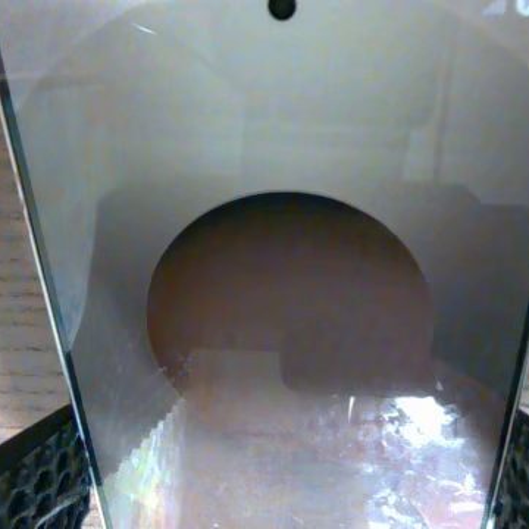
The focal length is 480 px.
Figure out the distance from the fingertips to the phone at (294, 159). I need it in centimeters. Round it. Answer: 5 cm
